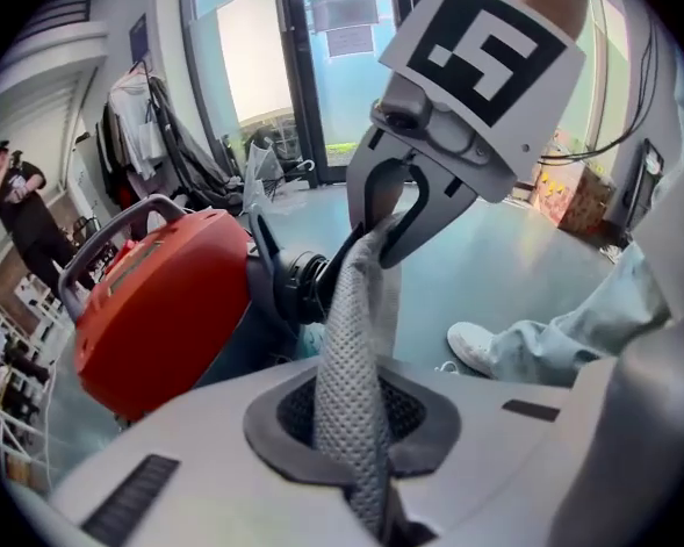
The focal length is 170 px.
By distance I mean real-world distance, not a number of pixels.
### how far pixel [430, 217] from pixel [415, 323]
Approximately 45 cm.

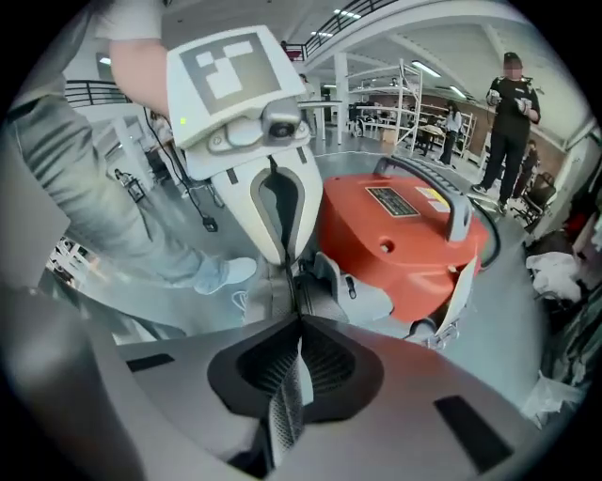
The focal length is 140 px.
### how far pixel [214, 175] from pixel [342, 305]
Approximately 13 cm.

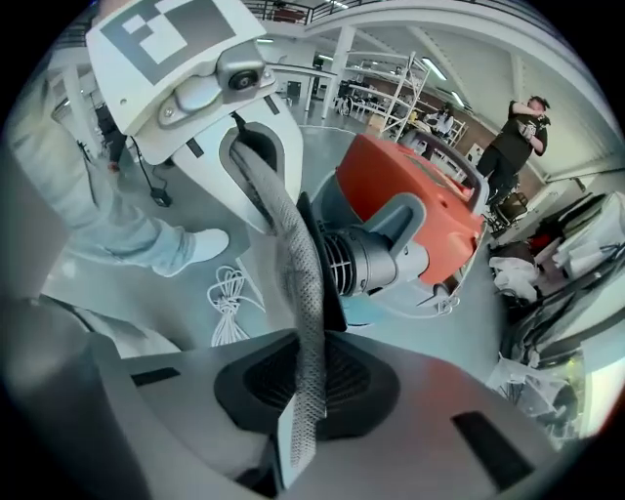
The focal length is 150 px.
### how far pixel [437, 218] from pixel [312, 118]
Approximately 232 cm.

